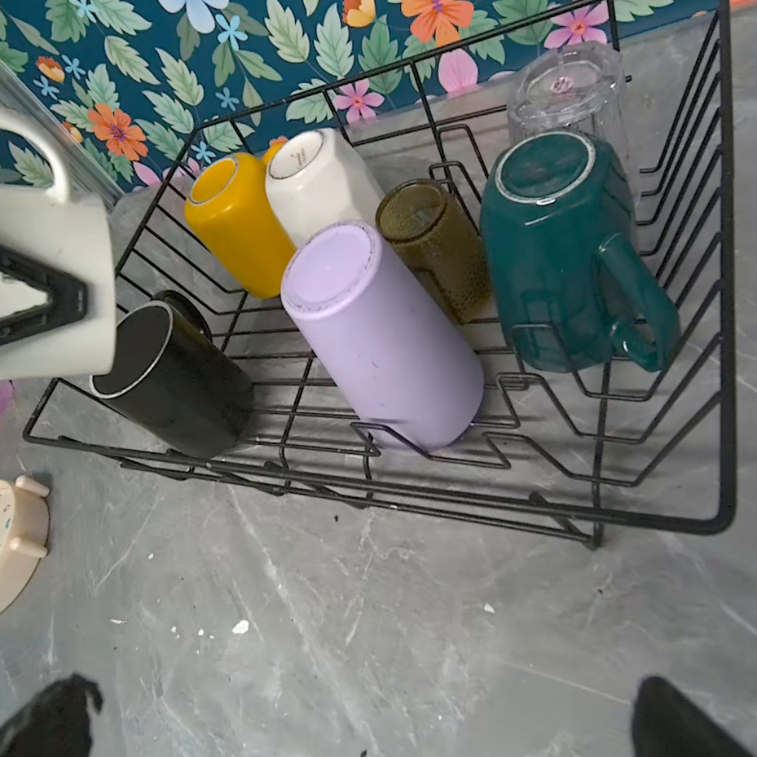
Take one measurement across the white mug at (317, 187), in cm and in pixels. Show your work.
True size ≈ 7.2 cm
Opposite edges: (273, 210), (365, 164)
Apparent size = √((365 − 273)² + (210 − 164)²) = 103 px
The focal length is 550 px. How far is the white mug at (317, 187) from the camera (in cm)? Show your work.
Distance from the camera = focal length × true size / apparent size = 550 × 7.2 / 103 = 38.4 cm
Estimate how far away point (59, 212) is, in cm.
23.8
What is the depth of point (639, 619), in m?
0.281
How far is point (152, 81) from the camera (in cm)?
70.6
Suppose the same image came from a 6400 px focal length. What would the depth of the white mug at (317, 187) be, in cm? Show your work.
Distance from the camera = focal length × true size / apparent size = 6400 × 7.2 / 103 = 447.4 cm
